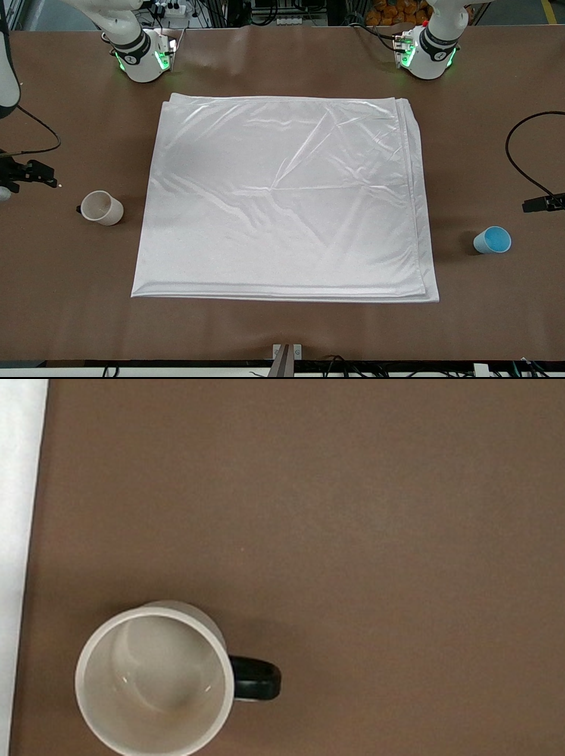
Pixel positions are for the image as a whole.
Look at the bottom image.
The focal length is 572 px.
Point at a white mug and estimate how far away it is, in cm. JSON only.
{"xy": [155, 683], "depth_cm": 42.7}
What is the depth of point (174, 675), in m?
0.43
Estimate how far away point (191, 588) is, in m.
0.42
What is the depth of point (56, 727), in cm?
43.4
